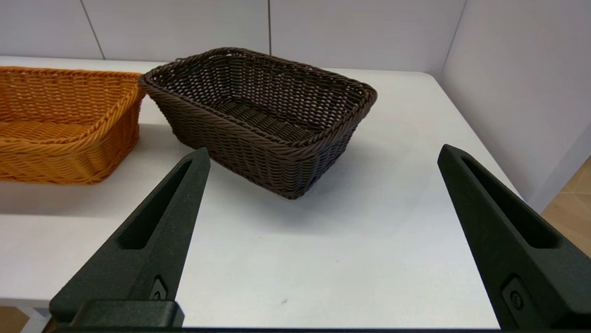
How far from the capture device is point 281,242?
1.091 ft

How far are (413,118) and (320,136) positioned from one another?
0.308 m

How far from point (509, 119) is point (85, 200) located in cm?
63.6

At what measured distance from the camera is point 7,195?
384mm

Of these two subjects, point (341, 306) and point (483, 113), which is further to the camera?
point (483, 113)

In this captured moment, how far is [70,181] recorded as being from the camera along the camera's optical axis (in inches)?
15.28

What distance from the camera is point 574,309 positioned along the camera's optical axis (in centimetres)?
6.3

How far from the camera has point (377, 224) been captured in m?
0.355

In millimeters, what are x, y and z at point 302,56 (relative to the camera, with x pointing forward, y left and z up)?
(702, -14, 263)

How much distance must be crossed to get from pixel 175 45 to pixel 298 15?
30.0 centimetres

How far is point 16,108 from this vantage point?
1.617ft

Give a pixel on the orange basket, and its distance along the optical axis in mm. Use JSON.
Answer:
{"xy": [64, 125], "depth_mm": 499}

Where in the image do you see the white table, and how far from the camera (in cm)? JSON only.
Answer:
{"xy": [369, 240], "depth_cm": 33.6}

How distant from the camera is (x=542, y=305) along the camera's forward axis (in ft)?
0.230

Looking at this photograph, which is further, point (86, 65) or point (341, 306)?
point (86, 65)

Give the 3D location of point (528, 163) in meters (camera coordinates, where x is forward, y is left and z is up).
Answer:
(0.440, -0.346, 0.008)

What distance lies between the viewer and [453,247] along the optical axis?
1.078 feet

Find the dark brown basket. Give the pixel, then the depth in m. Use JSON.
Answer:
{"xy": [259, 115], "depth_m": 0.514}

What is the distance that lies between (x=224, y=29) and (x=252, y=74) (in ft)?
0.778

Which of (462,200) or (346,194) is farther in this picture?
(346,194)
